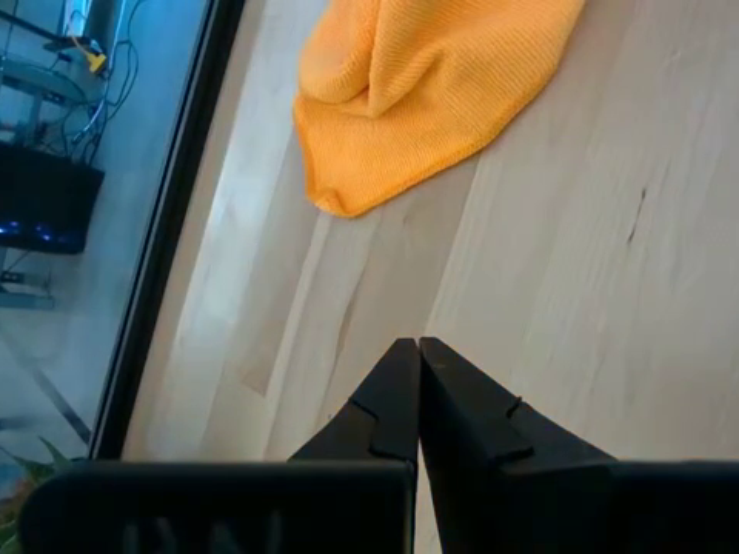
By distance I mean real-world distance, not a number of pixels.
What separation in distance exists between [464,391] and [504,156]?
0.569ft

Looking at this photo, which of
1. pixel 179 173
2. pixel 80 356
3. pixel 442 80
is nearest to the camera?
pixel 442 80

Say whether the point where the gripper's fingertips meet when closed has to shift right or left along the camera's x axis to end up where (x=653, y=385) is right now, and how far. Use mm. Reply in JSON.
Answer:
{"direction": "right", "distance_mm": 94}

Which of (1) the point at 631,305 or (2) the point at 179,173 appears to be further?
(2) the point at 179,173

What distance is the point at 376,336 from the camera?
0.26 m

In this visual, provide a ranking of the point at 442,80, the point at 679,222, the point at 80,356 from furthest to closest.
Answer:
1. the point at 80,356
2. the point at 442,80
3. the point at 679,222

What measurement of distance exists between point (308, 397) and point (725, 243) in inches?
8.23

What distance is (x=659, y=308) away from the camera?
0.18 metres

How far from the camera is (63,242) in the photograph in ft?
8.34

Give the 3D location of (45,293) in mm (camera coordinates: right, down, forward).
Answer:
(-1833, 91, 2774)

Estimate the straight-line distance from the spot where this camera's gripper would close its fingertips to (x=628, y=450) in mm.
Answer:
120

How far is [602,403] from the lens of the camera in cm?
18.9

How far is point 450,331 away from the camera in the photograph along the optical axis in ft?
0.77

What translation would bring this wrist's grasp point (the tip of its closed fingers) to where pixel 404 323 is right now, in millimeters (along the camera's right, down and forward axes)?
(8, 3, 140)

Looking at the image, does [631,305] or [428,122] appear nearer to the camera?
[631,305]

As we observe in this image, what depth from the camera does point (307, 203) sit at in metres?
0.30

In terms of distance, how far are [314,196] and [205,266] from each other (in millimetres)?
120

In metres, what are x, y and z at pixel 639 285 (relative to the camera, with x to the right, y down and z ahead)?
(0.101, 0.003, 0.187)

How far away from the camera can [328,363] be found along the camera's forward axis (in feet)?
0.91

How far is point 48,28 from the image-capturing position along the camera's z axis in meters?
2.66

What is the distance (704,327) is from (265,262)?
238mm

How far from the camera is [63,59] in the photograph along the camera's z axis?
270.3 cm

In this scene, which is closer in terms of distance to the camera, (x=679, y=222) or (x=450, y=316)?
(x=679, y=222)

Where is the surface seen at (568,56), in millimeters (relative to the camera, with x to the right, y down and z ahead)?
(86, -95, 215)

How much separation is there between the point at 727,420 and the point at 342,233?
0.19 m

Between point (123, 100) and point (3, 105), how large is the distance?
692mm

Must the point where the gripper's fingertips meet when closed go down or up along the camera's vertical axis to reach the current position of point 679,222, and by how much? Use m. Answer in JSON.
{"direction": "up", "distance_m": 0.040}
